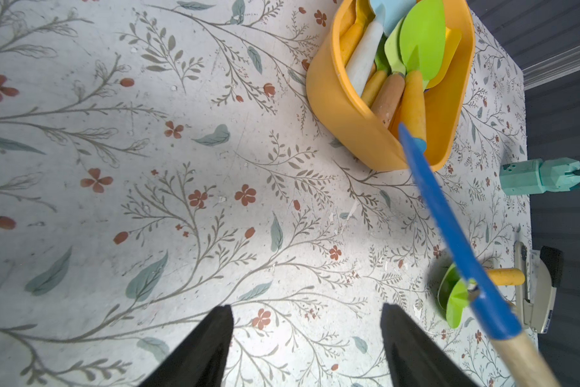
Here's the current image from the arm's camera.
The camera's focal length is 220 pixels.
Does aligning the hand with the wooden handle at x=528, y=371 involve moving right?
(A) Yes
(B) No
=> (A) Yes
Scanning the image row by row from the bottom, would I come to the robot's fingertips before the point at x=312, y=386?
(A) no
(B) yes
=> (A) no
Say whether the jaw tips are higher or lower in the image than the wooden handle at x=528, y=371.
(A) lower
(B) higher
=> (B) higher
